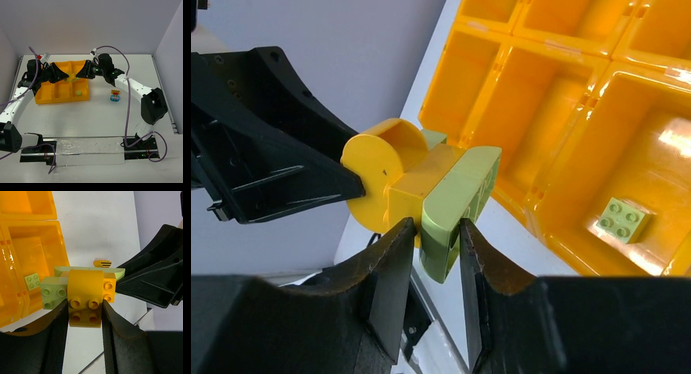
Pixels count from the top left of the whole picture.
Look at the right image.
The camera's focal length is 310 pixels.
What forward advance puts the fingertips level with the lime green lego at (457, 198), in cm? 0.6 cm.
